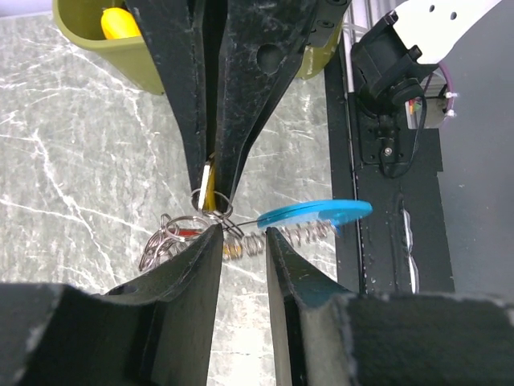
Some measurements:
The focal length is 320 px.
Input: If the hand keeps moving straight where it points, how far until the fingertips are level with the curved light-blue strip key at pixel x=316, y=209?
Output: 1.5 cm.
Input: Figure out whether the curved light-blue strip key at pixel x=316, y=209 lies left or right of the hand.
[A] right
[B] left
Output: A
